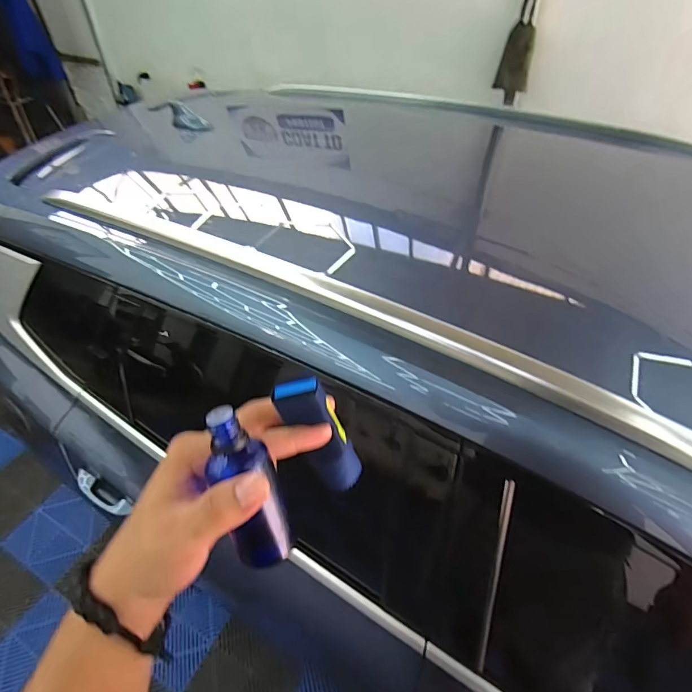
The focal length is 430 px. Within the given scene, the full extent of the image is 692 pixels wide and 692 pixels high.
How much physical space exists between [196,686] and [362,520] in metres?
1.19

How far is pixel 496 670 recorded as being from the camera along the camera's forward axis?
0.92 meters

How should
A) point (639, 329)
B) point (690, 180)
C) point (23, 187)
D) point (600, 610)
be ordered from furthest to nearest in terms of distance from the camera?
point (639, 329)
point (690, 180)
point (23, 187)
point (600, 610)

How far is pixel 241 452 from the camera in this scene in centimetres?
24.2

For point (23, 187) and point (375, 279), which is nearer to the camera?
point (23, 187)

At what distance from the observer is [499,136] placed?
221.5cm

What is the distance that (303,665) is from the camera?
159.2cm

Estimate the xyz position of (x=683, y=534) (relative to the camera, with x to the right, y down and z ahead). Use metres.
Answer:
(0.486, 0.271, 0.622)

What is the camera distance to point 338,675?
1585mm

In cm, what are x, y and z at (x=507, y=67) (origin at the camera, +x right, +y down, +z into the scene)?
(81.9, -141.1, 218.7)

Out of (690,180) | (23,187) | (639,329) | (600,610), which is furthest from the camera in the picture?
(639,329)

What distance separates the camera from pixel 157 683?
1628 mm

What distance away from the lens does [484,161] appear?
2.33m

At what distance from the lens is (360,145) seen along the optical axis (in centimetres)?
264.8

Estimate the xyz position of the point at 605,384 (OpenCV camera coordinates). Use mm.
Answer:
(1050, 154, 1745)

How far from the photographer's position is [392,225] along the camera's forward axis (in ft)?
8.15

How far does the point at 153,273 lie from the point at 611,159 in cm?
160.3

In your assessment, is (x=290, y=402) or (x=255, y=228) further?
(x=255, y=228)

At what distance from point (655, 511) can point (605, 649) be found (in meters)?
0.39

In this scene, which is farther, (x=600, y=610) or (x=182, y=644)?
(x=182, y=644)

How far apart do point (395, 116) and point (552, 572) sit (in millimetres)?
2378

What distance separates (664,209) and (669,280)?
251 mm

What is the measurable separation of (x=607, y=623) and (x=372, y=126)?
254.3cm
